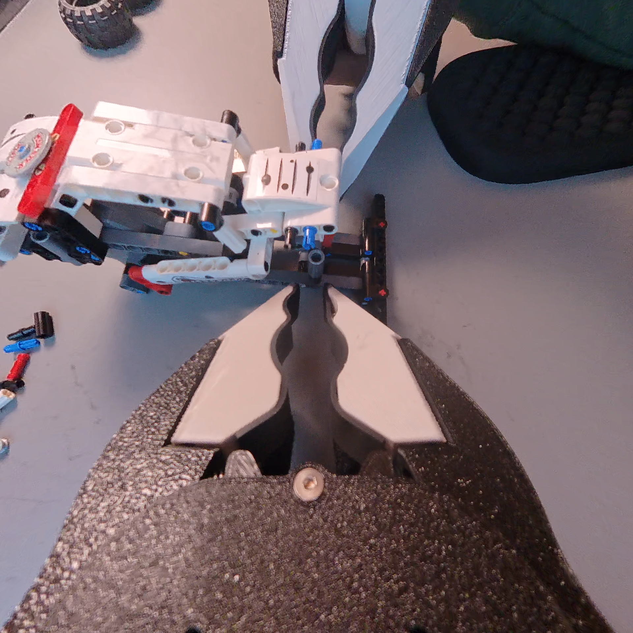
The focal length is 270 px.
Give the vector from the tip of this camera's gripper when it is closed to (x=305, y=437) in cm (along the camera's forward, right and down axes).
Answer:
(-0.4, -0.6, 8.2)

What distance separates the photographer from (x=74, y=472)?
0.469 feet

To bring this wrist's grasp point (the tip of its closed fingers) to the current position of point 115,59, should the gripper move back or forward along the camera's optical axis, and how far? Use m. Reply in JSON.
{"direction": "forward", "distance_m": 0.091}

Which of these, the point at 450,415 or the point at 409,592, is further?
the point at 450,415

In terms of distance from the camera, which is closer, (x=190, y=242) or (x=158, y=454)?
(x=158, y=454)

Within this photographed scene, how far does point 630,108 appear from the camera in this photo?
196 millimetres

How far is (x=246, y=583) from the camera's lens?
40mm

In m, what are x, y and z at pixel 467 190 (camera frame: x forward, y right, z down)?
(0.199, 0.114, -0.095)

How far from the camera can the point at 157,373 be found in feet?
0.523

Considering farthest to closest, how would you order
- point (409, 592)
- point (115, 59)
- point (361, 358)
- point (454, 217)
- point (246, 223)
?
point (115, 59), point (454, 217), point (246, 223), point (361, 358), point (409, 592)

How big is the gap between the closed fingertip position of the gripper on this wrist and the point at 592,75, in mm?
282

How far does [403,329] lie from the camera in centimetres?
16.7

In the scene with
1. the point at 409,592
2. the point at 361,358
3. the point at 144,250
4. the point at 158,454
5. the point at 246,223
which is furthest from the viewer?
the point at 144,250

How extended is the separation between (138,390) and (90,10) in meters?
0.320

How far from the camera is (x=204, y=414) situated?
2.75 inches

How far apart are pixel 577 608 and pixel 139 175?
154mm

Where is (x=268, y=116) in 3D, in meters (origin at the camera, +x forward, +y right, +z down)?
(0.222, -0.040, -0.167)

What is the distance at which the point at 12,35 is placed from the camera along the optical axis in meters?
0.253

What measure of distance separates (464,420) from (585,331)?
163mm

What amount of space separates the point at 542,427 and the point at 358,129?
0.193 meters

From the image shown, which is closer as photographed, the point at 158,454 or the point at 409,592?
the point at 409,592

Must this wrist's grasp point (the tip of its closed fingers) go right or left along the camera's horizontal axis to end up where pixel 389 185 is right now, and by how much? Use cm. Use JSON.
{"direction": "right", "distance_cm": 5.5}

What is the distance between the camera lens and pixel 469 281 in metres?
0.177

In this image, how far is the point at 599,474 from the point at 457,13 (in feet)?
1.059

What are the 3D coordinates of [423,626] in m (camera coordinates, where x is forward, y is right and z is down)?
(0.037, 0.015, 0.043)

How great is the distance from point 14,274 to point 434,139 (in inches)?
12.64

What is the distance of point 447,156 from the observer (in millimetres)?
209
